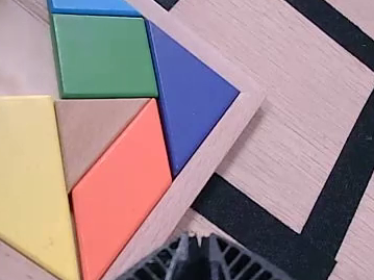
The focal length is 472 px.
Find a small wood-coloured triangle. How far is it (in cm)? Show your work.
Pixel: (97, 131)
Endpoints: (58, 101), (108, 146)
Span in the image = √((108 - 58)² + (146 - 101)²) = 67 px
Physical span ≈ 2.4 cm
Depth = focal length × physical span / span in the image = 472 × 2.4 / 67 = 16.9 cm
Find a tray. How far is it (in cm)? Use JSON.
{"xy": [223, 143], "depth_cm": 18.9}
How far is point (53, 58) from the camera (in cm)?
18.0
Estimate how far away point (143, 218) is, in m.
0.166
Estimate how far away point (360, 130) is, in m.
0.228
